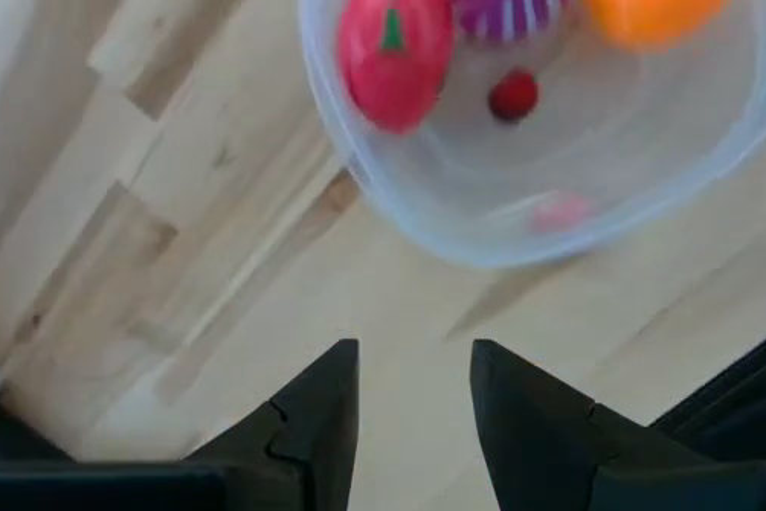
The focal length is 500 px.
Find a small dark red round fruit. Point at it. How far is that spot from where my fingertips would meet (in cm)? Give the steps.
Where the fingertips would meet: at (425, 365), depth ≈ 11.0 cm
Small dark red round fruit: at (513, 98), depth ≈ 23.3 cm
Ahead = object depth - fingertip depth = 23.3 - 11.0 = 12.3 cm
Right of the fingertips ≈ 5.3 cm
Down from the fingertips ≈ -10.5 cm
Straight-line distance = sqrt(ahead^2 + right^2 + down^2) = sqrt(12.3^2 + 5.3^2 + (-10.5)^2) = 17.0 cm
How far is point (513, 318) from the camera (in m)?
0.27
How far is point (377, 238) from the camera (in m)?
0.26
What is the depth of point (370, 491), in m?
0.32
